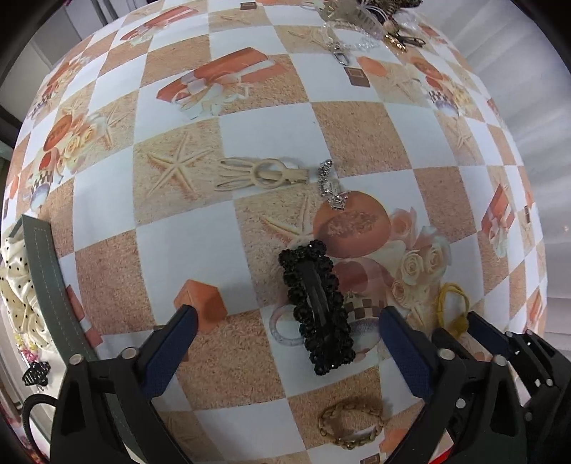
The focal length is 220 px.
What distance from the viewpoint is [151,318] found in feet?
0.369

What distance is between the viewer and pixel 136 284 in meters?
0.113

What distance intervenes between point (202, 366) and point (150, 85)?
221 millimetres

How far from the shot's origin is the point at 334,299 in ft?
0.388

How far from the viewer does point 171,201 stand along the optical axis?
0.394ft

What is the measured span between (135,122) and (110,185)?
0.172ft

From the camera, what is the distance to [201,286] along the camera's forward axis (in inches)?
4.67

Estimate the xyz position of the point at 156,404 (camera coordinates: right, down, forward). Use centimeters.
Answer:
(-9.5, 11.6, 10.5)

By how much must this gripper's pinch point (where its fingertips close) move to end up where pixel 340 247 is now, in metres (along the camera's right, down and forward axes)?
(0.032, -0.033, 0.000)

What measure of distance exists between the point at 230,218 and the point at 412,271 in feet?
0.414

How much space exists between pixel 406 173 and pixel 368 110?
0.194 feet

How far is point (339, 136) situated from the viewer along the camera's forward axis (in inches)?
5.41

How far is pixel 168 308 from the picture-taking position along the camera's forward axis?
11.5cm

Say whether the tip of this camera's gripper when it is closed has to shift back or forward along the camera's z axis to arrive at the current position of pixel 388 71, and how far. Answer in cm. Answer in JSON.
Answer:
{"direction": "forward", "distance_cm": 2.3}

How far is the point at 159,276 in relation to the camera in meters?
0.115

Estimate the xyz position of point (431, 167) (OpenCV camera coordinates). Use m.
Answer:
(0.119, -0.064, 0.147)

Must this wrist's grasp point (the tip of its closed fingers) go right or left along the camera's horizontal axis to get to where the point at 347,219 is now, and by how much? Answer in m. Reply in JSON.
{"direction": "right", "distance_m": 0.037}

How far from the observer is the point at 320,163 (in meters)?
0.133

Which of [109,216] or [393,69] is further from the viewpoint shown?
[393,69]

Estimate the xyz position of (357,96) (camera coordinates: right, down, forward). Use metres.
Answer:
(0.056, -0.120, 0.144)

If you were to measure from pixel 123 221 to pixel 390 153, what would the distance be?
0.194 metres

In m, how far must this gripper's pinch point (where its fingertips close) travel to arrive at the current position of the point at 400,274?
0.077

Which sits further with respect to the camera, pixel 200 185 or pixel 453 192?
pixel 453 192

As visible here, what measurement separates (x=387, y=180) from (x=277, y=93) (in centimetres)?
10.1

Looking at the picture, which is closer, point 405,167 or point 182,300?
point 182,300
